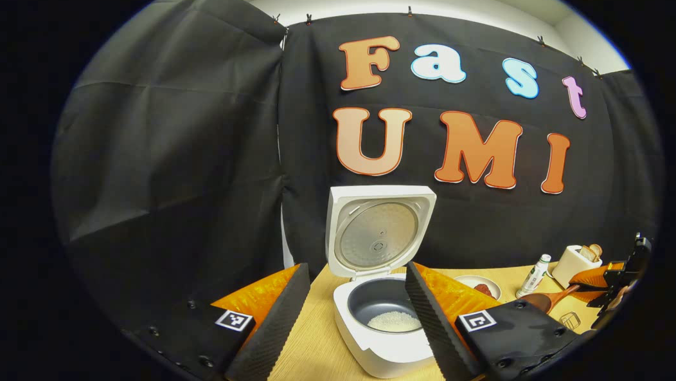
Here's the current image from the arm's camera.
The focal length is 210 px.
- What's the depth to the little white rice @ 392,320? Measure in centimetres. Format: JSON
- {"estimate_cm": 39.0}
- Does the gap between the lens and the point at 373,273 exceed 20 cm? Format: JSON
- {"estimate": true}
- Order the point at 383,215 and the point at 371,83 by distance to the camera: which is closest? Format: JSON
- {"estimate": "point at 383,215"}
